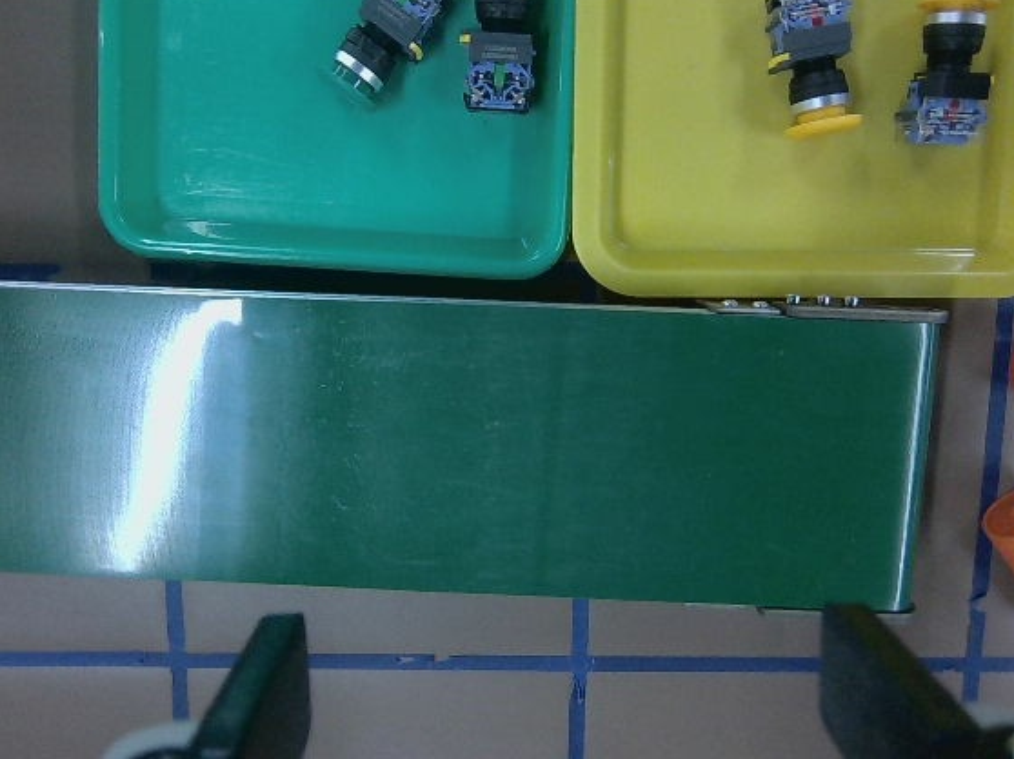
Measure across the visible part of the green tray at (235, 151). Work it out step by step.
True size: about 24.7 cm
Opposite edges: (100, 82), (571, 82)
Apparent size = 571 - 100 = 471 px
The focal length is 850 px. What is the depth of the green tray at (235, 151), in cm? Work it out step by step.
Depth = focal length * true size / apparent size = 850 * 24.7 / 471 = 44.6 cm
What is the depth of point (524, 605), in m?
0.50
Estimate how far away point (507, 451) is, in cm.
42.1
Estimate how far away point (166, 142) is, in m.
0.47
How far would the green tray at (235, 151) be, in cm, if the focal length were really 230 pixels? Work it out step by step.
Depth = focal length * true size / apparent size = 230 * 24.7 / 471 = 12.1 cm
